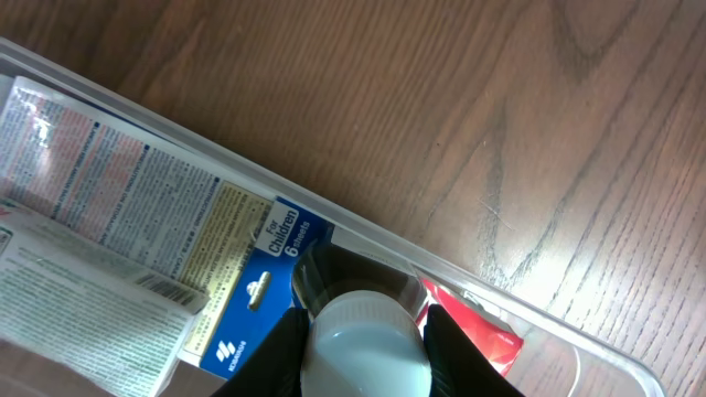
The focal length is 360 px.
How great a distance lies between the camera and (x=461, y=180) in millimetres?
217

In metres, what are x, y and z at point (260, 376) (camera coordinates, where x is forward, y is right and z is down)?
(0.061, -0.016, 0.030)

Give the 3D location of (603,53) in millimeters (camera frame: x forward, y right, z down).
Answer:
(217, 153, -90)

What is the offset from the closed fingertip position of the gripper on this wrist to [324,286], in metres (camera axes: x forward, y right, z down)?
(0.009, -0.008, -0.009)

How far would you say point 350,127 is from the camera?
0.705 ft

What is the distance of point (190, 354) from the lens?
0.186m

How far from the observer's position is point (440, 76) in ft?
0.706

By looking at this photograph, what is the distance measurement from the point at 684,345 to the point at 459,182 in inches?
6.93

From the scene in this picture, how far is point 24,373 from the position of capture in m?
0.157

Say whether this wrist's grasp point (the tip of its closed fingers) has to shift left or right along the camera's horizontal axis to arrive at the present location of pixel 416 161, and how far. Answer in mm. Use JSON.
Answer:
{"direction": "right", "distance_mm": 38}

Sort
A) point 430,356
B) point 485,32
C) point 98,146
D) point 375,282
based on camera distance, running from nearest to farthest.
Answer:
point 430,356 < point 375,282 < point 98,146 < point 485,32

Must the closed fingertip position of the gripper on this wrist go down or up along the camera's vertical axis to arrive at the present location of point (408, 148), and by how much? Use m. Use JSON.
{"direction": "up", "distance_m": 0.064}

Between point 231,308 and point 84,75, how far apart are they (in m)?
0.165

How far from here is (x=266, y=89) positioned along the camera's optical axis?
21.3 centimetres

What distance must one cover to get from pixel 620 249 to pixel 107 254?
0.289 metres

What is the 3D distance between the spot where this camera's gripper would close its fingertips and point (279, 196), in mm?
101

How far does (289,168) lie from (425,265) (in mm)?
101

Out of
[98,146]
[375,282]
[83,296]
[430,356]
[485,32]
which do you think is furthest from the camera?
[485,32]

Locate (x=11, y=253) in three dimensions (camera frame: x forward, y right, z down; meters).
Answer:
(0.152, -0.147, 0.023)

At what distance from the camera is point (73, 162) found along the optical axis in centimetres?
17.8

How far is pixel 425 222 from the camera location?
0.217m

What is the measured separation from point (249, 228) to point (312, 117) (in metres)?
0.077

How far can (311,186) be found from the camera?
0.705 feet

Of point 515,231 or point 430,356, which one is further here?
point 515,231

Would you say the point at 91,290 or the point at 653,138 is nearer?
the point at 91,290

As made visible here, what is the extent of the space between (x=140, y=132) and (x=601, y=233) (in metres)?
0.270

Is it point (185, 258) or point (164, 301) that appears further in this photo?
point (185, 258)
